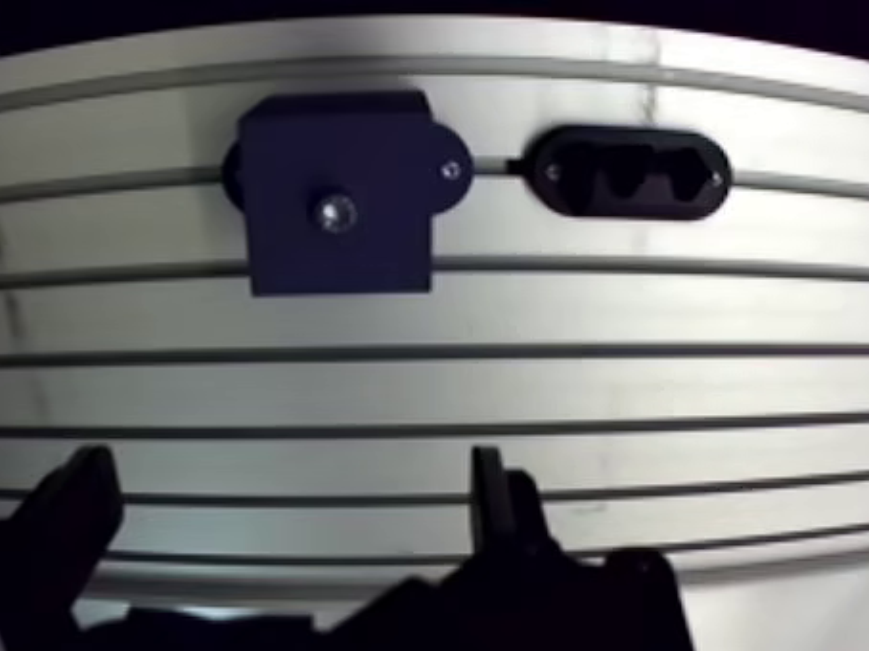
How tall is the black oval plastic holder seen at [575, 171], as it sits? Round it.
4 cm
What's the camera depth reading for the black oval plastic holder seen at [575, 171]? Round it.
33 cm
